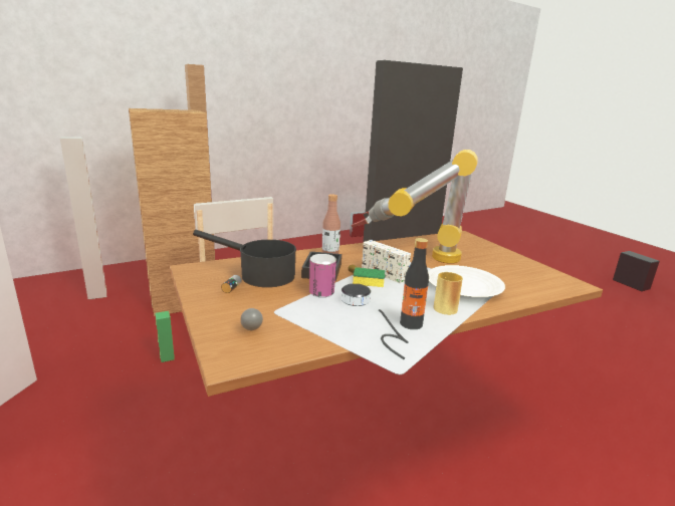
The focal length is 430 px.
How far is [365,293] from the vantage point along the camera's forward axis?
1186 mm

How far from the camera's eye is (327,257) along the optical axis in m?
1.226

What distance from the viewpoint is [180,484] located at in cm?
160.6

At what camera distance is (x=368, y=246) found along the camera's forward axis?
1403mm

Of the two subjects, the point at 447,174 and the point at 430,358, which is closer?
the point at 447,174

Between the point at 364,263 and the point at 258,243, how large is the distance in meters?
0.354

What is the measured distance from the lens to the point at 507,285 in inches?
54.03

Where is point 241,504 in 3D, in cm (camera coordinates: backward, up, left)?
(-153.8, -90.3, 34.4)

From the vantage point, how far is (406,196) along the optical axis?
1.398 metres

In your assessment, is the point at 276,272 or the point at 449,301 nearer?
the point at 449,301

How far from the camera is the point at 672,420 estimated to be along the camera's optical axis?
2.047 metres

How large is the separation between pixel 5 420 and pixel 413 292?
192.5 cm

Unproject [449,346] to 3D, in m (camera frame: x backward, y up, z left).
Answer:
(-2.571, -0.568, -0.677)

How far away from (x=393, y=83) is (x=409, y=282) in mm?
1631

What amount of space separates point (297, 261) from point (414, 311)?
1.792 ft

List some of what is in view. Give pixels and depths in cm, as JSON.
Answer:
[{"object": "pot", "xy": [261, 267], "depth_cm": 125.2}, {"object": "sponge", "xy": [369, 277], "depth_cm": 130.6}, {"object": "mug", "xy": [448, 293], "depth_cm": 114.3}, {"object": "bottle", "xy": [331, 227], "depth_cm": 144.7}]

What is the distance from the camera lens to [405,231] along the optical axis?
106.77 inches

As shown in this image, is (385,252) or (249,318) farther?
(385,252)
